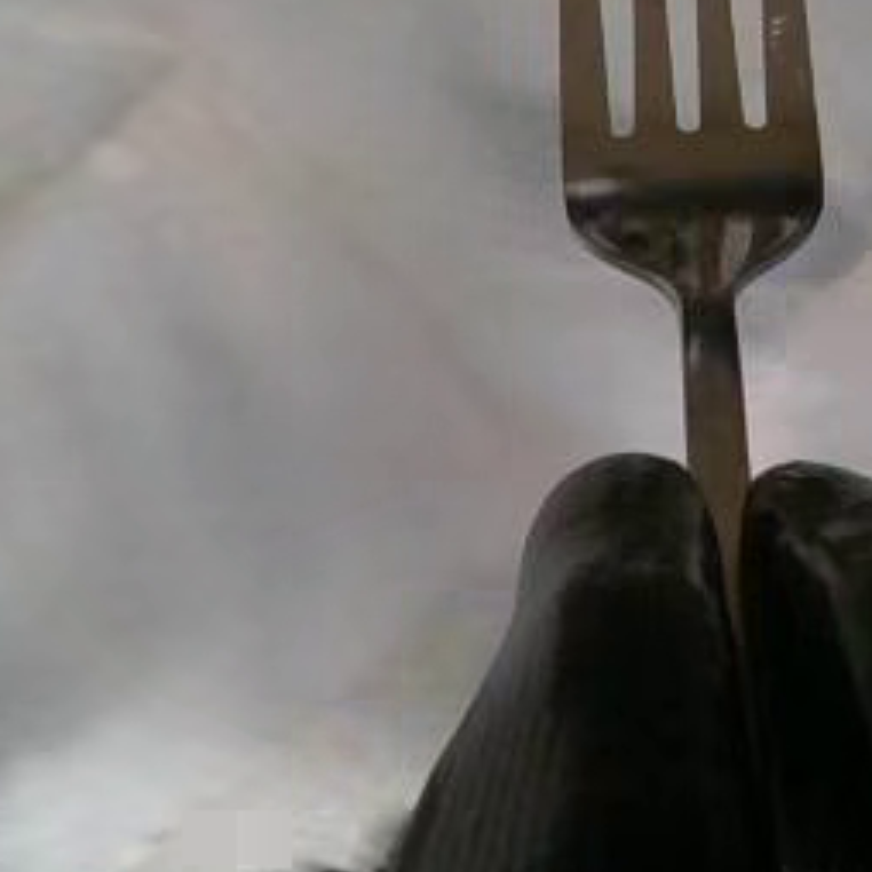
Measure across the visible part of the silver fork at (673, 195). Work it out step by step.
True size: about 2.3 cm
Edges: (566, 206), (822, 181)
Size in the image = sqrt((822 - 566)^2 + (206 - 181)^2) = 257 px
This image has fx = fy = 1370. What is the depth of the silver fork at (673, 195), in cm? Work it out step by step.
Distance from the camera = focal length * true size / size in the image = 1370 * 2.3 / 257 = 12.3 cm
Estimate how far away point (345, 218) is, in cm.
64.3
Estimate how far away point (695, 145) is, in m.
0.12
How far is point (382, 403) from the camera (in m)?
0.64
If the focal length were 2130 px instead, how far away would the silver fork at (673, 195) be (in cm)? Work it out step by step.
Distance from the camera = focal length * true size / size in the image = 2130 * 2.3 / 257 = 19.1 cm
